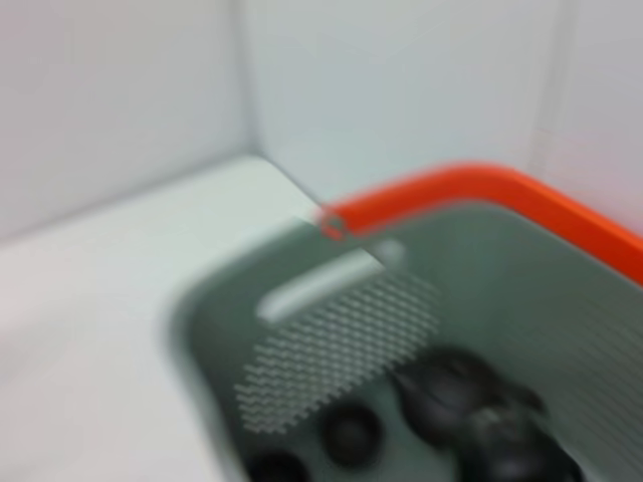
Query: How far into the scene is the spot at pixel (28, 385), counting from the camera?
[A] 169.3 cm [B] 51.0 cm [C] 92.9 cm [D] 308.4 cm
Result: [B]
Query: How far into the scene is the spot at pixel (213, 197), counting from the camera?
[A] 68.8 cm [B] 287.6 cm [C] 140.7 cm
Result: [A]
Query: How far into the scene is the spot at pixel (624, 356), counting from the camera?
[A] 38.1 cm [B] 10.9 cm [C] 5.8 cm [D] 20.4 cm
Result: [A]
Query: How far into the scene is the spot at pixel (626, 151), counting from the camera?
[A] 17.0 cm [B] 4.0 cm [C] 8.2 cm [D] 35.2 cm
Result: [D]
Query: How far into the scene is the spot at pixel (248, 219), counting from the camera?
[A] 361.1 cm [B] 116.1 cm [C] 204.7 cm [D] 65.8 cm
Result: [D]
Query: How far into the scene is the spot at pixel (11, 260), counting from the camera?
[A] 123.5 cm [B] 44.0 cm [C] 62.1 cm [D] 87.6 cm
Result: [C]
